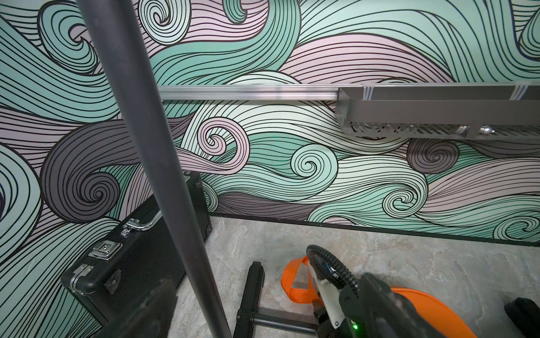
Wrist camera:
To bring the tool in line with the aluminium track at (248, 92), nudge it left.
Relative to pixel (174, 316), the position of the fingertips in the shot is higher.
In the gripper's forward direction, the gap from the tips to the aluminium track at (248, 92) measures 433 millimetres.
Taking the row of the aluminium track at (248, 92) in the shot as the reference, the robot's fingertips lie below it.
